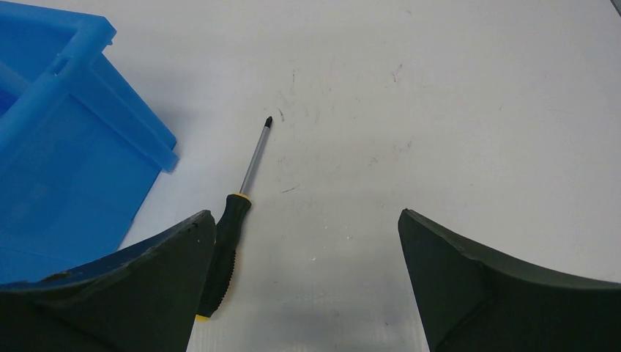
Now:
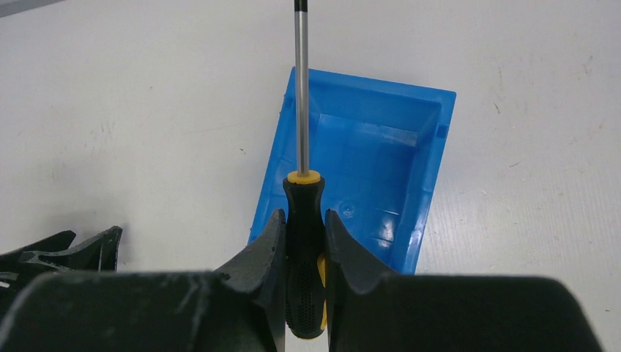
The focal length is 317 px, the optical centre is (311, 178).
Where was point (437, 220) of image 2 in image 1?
hidden
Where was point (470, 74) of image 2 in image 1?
[258, 75]
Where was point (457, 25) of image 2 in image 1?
[257, 27]
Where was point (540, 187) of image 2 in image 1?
[320, 224]
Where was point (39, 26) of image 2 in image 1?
out of view
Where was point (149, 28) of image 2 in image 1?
out of view
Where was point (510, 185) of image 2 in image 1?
[278, 218]
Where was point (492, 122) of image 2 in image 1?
[271, 131]
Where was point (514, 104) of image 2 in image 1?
[303, 111]
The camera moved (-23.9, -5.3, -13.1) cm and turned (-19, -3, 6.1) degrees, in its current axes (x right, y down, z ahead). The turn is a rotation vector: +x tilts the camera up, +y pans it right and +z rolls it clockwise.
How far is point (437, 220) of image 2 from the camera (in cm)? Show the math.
Same point in image 1: hidden, so can't triangulate
Depth ≈ 36.9 cm
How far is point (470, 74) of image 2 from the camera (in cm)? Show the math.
Same point in image 1: (258, 75)
Lens distortion: small
Corrected for the turn = (258, 75) rotated by (19, 3, -6.1) degrees = (248, -52)
Parallax in x = 248 - 470 = -222 px
Pixels from centre = 248 - 311 = -63 px
Depth = (focal length × move right - pixels from centre × move ahead) / parallax = (317 × (-23.9) - (-63) × (-13.1)) / (-222) = (-7576.3 - 825.3) / (-222) = -8401.6 / (-222) = 37.8 cm
